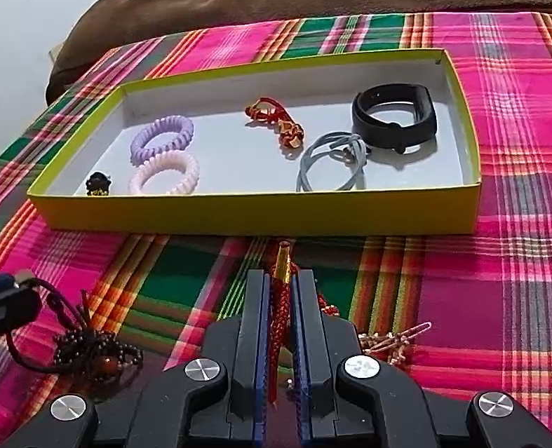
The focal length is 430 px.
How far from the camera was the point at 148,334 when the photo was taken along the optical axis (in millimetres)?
206

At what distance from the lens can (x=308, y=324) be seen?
0.094 meters

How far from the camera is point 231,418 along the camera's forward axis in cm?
7.3

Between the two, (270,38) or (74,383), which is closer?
(74,383)

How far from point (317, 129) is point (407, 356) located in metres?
0.174

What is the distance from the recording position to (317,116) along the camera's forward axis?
302 millimetres

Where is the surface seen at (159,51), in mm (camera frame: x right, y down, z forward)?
(-145, -210, 488)

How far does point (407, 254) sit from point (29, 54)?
5.661 ft

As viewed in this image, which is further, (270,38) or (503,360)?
(270,38)

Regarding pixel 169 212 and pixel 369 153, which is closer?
pixel 169 212

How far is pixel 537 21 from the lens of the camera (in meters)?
0.345

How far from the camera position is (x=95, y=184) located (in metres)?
0.284

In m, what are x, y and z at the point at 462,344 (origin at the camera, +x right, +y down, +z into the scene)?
(0.078, 0.053, 0.166)

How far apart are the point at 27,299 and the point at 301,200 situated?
0.142 m

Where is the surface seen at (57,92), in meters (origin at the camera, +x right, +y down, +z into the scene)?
(-0.543, -0.312, 0.936)

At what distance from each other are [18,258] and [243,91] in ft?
0.709

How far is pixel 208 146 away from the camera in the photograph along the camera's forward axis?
0.307 meters

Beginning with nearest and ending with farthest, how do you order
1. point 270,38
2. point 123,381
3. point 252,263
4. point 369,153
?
point 123,381, point 252,263, point 369,153, point 270,38

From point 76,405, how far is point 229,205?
0.158 metres

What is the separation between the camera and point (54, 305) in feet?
0.663

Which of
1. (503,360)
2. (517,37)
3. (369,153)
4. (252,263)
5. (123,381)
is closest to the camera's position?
(503,360)

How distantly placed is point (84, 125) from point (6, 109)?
139.8 centimetres

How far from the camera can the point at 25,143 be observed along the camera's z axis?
39.2cm
